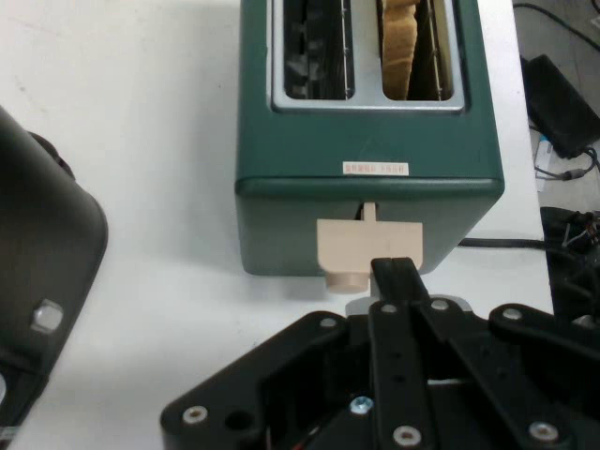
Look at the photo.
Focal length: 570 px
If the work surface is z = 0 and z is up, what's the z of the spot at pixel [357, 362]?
It's 24.0 centimetres up.
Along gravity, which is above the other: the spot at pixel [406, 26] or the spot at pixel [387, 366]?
The spot at pixel [387, 366] is higher.
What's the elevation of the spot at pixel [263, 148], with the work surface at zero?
It's 15.7 centimetres up.
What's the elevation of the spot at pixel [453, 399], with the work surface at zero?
Its height is 26.9 centimetres.
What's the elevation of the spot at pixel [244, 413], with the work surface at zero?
Its height is 27.2 centimetres.
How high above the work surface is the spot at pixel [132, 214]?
It's 0.0 centimetres up.
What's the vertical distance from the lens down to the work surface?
The camera is at 38.7 centimetres.
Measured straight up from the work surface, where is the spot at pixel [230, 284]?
Its height is 0.0 centimetres.
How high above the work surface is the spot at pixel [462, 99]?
It's 15.6 centimetres up.
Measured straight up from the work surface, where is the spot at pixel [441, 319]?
Its height is 24.4 centimetres.
